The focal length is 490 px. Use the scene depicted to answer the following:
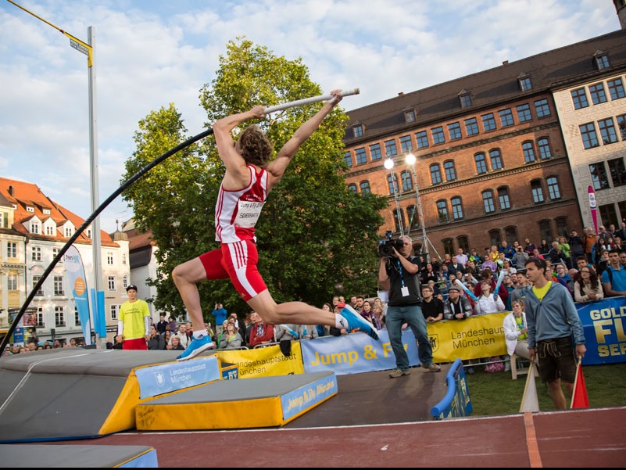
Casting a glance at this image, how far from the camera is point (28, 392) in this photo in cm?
585

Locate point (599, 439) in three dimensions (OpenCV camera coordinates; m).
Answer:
(1.73, 1.24, 2.99)

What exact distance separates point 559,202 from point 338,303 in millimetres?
38871

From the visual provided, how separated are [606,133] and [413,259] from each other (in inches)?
1682

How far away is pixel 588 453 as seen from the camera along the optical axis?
277cm

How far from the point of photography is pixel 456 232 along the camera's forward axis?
47.4m

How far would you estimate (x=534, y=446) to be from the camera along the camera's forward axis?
9.93ft

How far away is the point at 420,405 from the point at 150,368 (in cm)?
325

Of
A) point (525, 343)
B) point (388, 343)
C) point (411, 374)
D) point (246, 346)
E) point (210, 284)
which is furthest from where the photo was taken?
point (210, 284)

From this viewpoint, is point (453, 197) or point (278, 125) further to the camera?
point (453, 197)

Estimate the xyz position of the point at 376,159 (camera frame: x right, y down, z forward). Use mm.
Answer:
(6634, -7870, 51594)

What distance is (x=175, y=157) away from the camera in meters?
26.6

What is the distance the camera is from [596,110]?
43.2 m

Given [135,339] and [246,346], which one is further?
[246,346]

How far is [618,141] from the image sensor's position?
138 ft

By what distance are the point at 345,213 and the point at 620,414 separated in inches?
937

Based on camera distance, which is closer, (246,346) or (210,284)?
(246,346)

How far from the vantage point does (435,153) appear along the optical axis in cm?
4925

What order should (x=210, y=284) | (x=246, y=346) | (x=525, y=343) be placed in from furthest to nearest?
(x=210, y=284) → (x=246, y=346) → (x=525, y=343)

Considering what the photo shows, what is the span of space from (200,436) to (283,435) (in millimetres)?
956

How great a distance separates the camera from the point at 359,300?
42.7 feet

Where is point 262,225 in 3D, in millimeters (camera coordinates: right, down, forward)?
(-2551, -473, 24675)

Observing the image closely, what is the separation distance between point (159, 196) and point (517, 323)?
2159 cm
